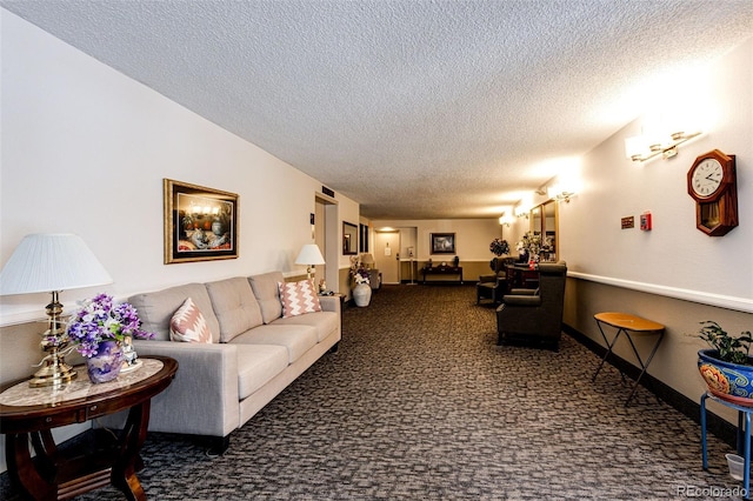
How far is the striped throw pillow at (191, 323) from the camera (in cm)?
246.9
